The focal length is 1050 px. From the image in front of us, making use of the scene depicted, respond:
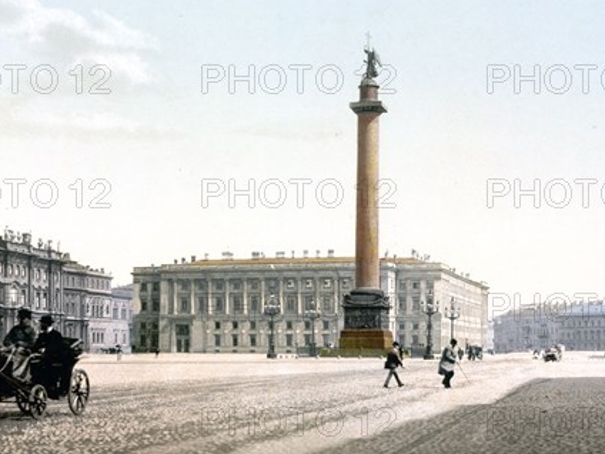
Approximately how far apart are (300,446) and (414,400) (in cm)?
1042

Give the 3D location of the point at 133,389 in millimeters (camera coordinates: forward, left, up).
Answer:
(27836, 4465, -4282)

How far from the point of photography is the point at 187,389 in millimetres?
27752

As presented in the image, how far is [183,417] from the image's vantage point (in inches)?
688

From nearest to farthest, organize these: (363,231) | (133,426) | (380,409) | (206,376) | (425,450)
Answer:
(425,450), (133,426), (380,409), (206,376), (363,231)

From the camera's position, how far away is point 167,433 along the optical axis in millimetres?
14591

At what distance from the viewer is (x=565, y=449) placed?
12833mm

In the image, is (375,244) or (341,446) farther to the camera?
(375,244)

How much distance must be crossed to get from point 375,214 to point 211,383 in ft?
109

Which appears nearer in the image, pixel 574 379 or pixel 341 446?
pixel 341 446

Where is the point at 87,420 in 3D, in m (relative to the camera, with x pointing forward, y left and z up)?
(16.76, 3.41, -3.07)

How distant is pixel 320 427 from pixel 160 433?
2.52 m

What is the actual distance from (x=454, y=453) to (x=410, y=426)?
3.84 meters

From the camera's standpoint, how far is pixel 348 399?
23.3 metres

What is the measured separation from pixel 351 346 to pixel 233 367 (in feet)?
52.5

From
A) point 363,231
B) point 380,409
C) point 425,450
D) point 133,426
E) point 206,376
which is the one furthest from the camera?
point 363,231

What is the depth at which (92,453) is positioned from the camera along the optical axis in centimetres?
1209

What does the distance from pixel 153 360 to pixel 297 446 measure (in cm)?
6219

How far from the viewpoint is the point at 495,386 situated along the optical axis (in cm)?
3169

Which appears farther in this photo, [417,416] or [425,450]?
[417,416]

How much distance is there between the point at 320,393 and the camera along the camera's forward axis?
84.6 feet

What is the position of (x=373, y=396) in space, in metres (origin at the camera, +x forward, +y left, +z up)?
(24.41, -1.65, -3.95)

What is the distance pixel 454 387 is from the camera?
29.8m
